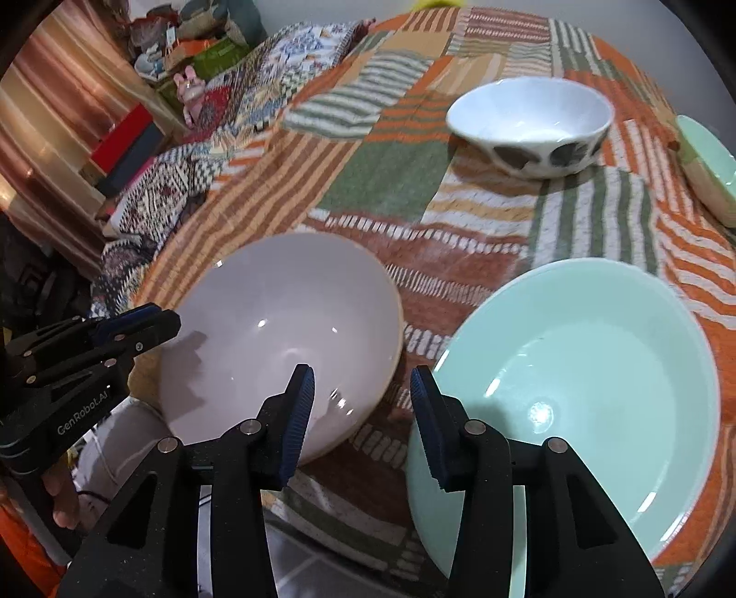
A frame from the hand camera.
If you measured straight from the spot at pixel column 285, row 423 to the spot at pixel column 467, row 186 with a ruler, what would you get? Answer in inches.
Somewhere around 8 in.
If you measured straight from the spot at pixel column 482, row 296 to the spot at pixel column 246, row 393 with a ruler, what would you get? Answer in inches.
Somewhere around 6 in.
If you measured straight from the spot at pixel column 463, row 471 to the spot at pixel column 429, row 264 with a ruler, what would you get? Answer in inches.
Somewhere around 6 in.
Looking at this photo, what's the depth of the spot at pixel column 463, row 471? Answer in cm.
The depth is 6 cm.
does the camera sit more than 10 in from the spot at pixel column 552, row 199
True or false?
False.
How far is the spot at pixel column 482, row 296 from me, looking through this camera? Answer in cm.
Close to 16 cm.
